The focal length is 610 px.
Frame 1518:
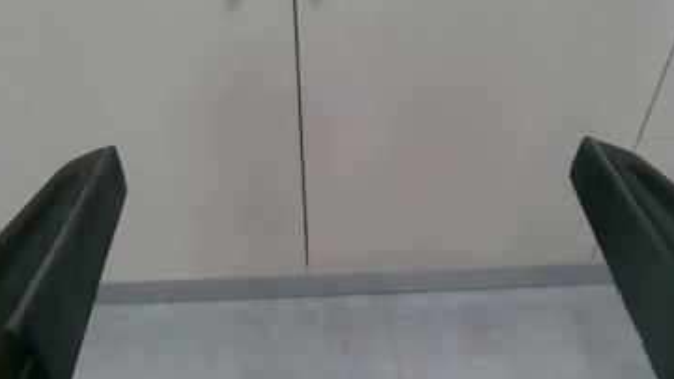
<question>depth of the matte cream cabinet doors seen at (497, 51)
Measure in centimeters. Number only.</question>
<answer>67.3</answer>
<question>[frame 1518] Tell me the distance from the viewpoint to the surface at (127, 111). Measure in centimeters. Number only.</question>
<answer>68.7</answer>
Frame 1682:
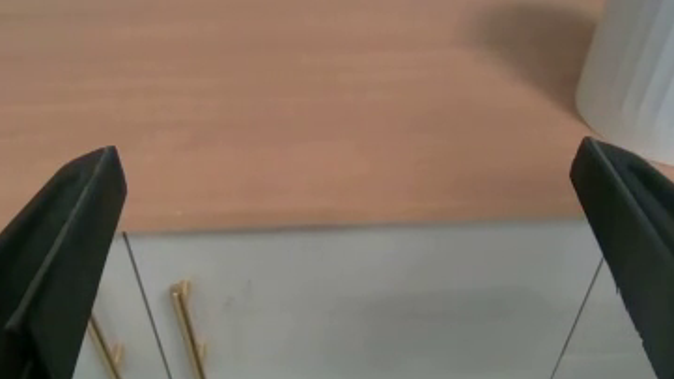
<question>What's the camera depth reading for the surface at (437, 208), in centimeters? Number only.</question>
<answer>46.7</answer>
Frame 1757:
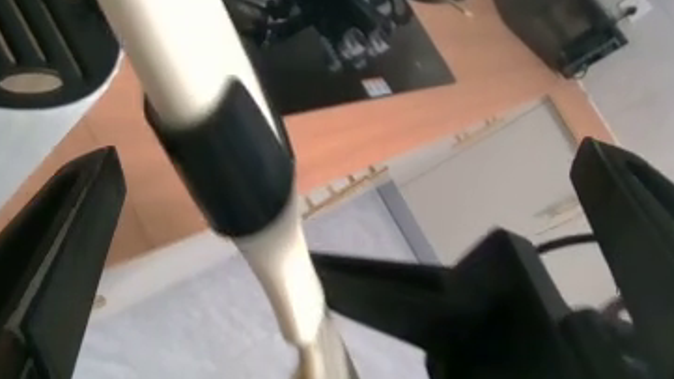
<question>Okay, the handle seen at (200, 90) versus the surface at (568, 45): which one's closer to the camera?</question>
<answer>handle seen at (200, 90)</answer>
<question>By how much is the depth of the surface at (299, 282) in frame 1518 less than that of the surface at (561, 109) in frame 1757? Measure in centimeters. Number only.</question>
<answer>84.4</answer>
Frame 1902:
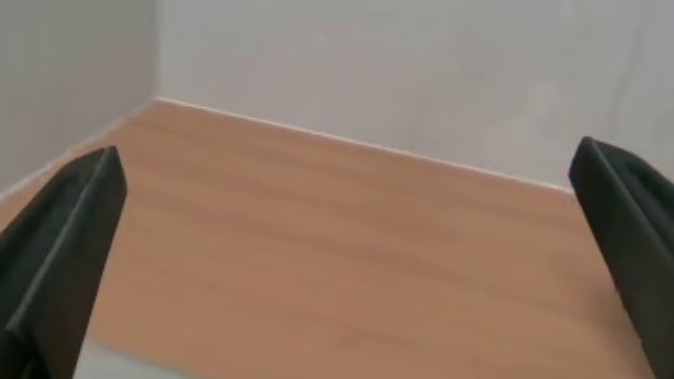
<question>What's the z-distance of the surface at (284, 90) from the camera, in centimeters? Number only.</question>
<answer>110.2</answer>
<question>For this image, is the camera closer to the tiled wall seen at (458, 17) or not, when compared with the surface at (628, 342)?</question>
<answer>No</answer>
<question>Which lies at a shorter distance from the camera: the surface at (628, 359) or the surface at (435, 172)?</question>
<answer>surface at (628, 359)</answer>
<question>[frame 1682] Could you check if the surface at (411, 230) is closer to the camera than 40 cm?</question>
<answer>No</answer>
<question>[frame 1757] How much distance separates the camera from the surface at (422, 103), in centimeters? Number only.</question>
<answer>102.0</answer>
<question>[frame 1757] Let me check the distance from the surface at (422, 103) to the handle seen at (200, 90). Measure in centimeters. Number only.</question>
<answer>94.7</answer>
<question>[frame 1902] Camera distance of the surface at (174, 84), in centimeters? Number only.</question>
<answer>114.6</answer>
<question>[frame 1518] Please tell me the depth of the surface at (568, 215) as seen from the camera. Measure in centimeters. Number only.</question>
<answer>85.3</answer>
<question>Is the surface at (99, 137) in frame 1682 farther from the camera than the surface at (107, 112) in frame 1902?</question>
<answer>No</answer>
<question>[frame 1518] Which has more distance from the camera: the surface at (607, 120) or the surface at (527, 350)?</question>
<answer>surface at (527, 350)</answer>
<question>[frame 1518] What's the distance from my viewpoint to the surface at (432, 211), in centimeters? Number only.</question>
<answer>83.1</answer>
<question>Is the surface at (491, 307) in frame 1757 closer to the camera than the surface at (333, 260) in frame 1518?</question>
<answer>Yes</answer>
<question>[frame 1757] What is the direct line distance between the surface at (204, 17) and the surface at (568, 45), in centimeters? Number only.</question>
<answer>190.3</answer>
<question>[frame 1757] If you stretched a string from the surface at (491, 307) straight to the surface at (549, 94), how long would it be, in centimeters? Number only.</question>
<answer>168.1</answer>
